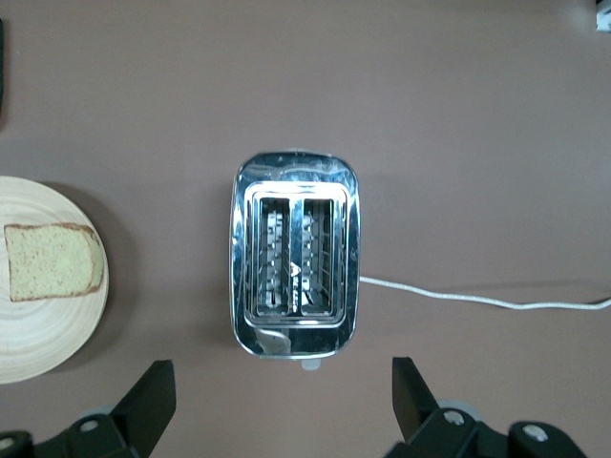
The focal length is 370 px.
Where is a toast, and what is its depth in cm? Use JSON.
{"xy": [52, 260], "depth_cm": 54.1}
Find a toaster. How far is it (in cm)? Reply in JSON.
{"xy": [294, 252], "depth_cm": 43.6}
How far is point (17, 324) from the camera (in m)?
0.564
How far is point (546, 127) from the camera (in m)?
0.657
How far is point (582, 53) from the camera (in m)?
0.661
